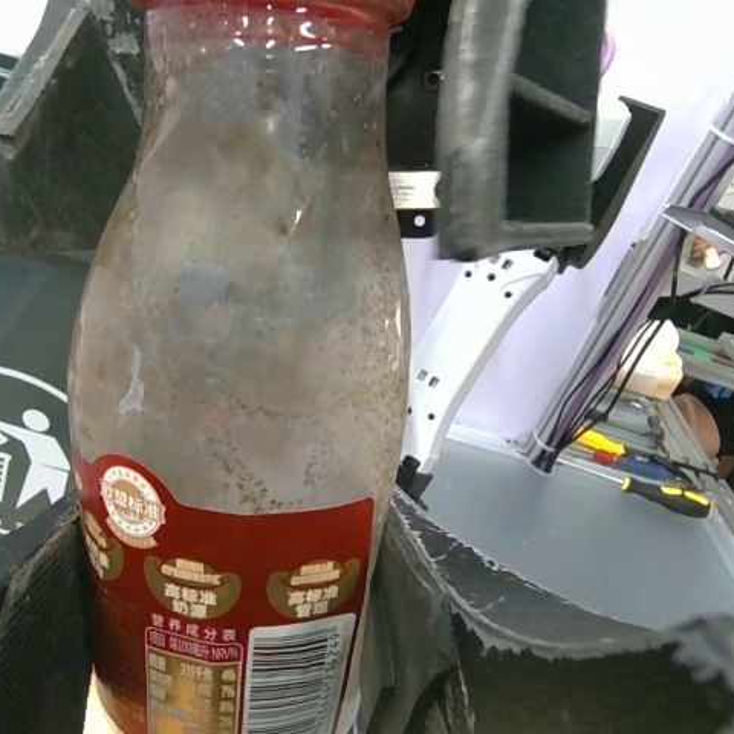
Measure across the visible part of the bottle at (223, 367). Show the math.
Physical size ≈ 5.2 cm
Opposite edges: (69, 367), (407, 367)
Size in pixels = 407 - 69 = 338 px
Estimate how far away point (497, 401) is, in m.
0.852
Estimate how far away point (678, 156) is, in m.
0.675
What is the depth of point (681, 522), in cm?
82.8
